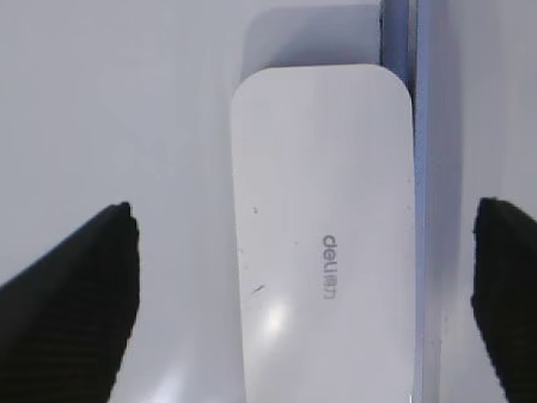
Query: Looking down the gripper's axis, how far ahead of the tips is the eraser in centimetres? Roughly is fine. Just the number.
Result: 6
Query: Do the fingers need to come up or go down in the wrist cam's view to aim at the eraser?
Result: down
